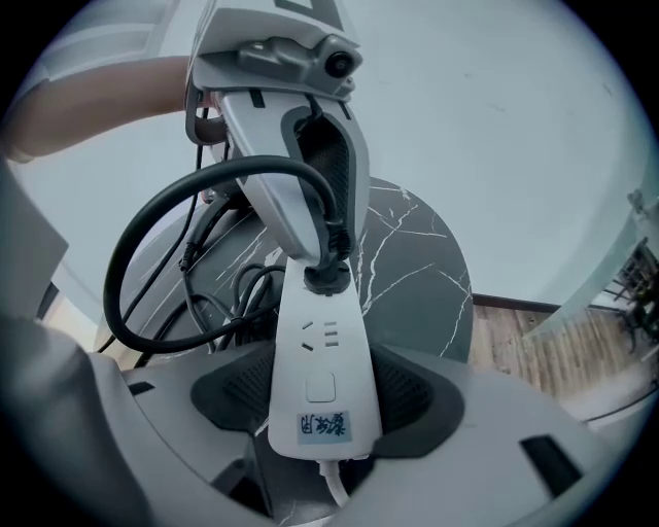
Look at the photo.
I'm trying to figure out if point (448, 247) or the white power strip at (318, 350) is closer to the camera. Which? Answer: The white power strip at (318, 350).
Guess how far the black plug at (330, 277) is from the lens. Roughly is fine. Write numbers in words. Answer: Ten centimetres.
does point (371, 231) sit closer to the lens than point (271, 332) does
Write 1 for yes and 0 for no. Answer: 0
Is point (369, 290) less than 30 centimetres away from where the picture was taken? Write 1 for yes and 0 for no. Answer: 1
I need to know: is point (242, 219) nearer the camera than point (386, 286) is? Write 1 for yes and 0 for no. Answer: 0
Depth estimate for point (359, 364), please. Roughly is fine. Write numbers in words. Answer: Eight centimetres.
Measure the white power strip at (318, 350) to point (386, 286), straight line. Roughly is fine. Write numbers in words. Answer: Nine centimetres.
